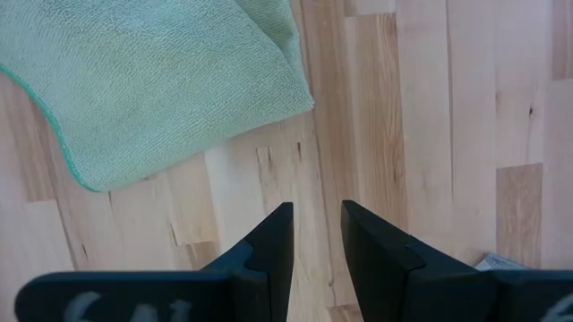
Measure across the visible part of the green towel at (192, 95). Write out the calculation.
Actual size ≈ 22.2 cm
Edges: (29, 95), (309, 95)
Apparent size = 309 - 29 = 280 px
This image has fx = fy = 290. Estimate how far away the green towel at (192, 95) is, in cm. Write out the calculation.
Distance = focal length × actual size / apparent size = 290 × 22.2 / 280 = 23.0 cm
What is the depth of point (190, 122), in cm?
21.7
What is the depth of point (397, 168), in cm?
26.1
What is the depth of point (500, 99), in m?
0.257
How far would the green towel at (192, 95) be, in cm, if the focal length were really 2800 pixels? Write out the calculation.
Distance = focal length × actual size / apparent size = 2800 × 22.2 / 280 = 222.0 cm
